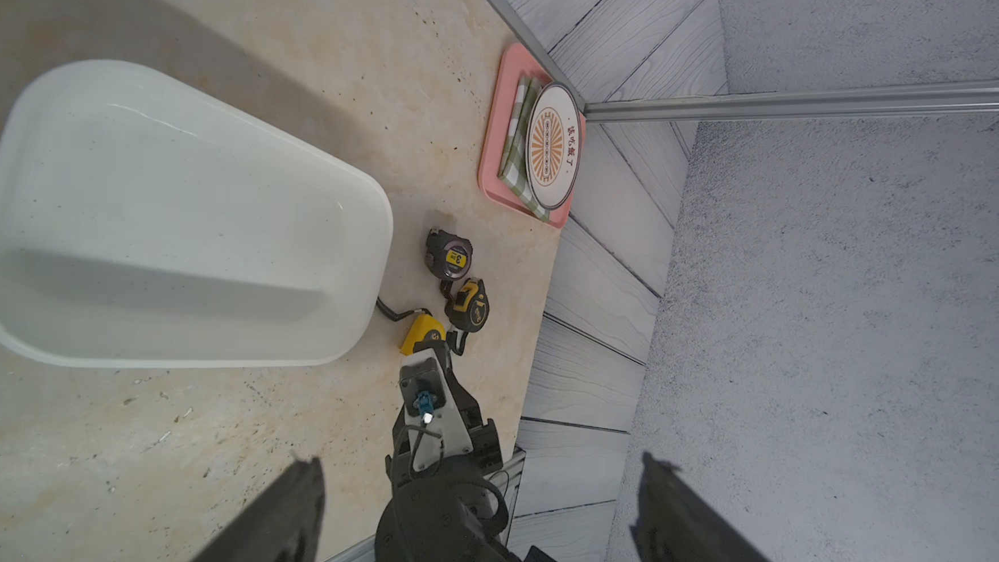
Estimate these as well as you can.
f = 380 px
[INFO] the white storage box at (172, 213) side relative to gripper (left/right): Left.
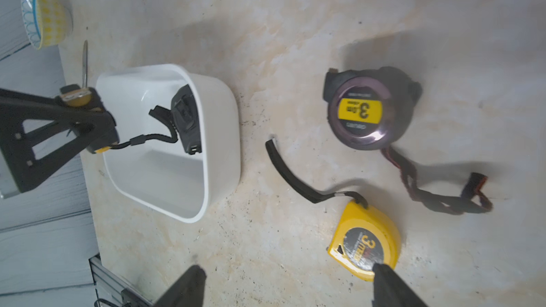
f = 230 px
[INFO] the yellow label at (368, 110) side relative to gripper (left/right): Right.
